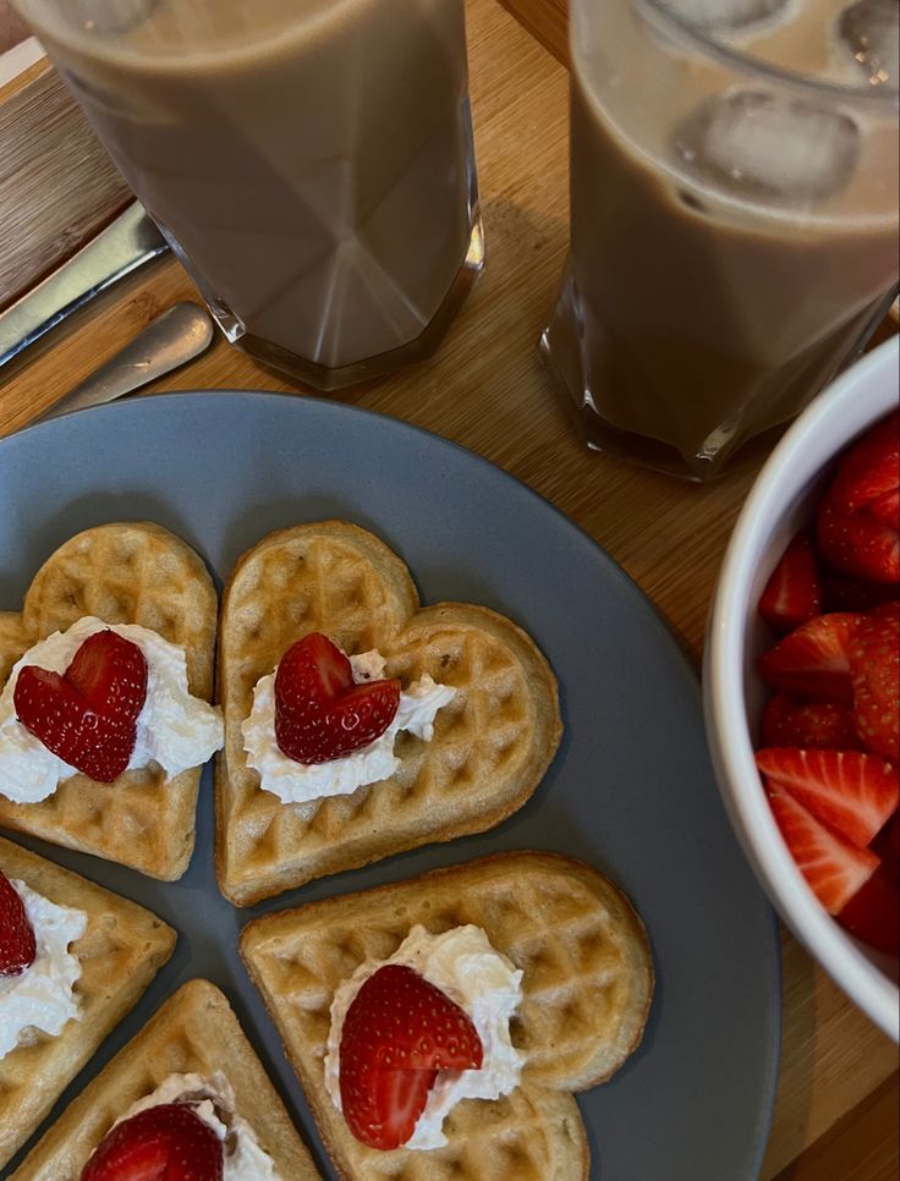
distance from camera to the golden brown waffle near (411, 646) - 43.0 cm
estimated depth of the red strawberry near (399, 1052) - 39.4 cm
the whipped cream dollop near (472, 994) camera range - 40.2 cm
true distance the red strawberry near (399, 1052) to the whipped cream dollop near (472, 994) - 2.2 cm
